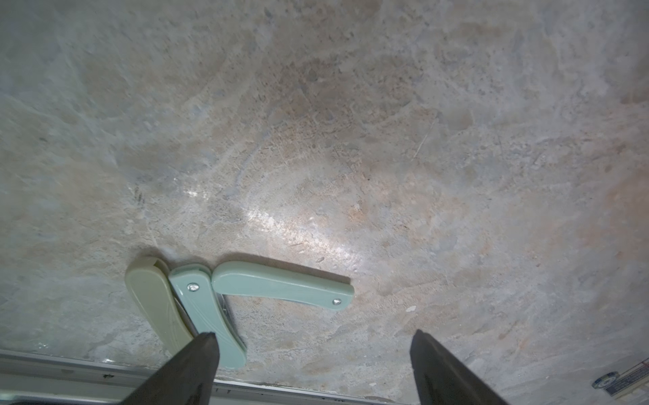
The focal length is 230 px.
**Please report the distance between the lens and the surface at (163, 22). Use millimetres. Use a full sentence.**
The surface at (163, 22) has a depth from the camera of 87 millimetres.

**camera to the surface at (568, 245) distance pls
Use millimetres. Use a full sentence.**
The estimated depth of the surface at (568, 245) from the camera is 190 millimetres.

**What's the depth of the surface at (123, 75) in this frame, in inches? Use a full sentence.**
The camera is separated from the surface at (123, 75) by 3.6 inches.

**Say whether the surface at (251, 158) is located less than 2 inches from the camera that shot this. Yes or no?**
No

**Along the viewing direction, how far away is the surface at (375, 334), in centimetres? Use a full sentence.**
The surface at (375, 334) appears at a camera distance of 20.3 centimetres.

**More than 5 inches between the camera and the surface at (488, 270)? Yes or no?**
Yes

